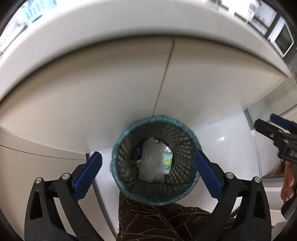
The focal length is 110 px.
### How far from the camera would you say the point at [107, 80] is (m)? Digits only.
0.152

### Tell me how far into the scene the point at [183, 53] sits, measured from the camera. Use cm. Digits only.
13.1

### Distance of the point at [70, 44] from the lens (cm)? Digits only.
6.5

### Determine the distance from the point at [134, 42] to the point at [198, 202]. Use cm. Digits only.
105.5

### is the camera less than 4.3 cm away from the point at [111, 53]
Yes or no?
No.

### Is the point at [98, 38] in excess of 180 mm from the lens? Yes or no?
No.

